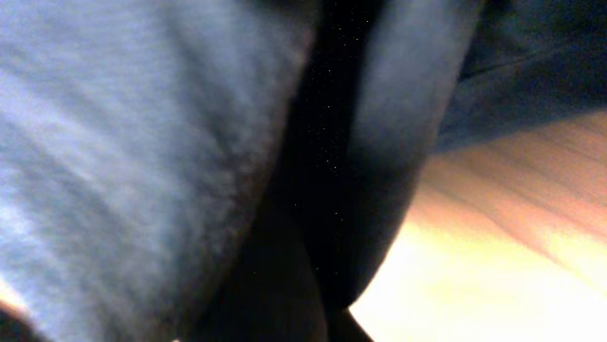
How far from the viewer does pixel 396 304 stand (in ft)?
0.391

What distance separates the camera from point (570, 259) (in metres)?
0.096

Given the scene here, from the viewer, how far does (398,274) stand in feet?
0.377

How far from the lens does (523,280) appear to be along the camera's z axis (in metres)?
0.103

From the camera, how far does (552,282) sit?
0.100 m

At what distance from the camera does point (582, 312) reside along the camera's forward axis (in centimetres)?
10.1
